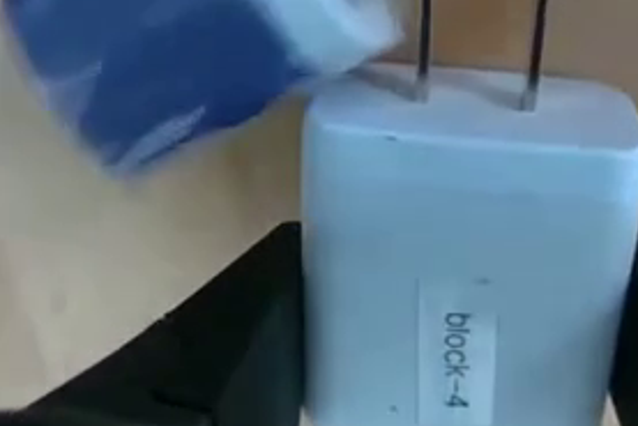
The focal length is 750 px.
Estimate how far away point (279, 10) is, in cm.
7.3
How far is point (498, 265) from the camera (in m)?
0.083
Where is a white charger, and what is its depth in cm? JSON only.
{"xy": [475, 183], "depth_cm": 8.0}
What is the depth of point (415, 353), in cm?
8.6
